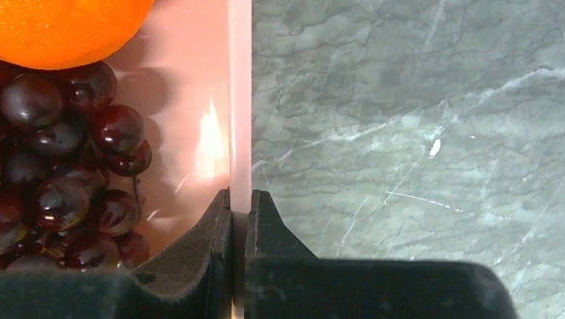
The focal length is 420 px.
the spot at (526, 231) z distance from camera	228 millimeters
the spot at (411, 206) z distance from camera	219 millimeters
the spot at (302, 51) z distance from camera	185 millimeters
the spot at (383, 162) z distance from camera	209 millimeters
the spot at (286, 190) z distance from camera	213 millimeters
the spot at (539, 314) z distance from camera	253 millimeters
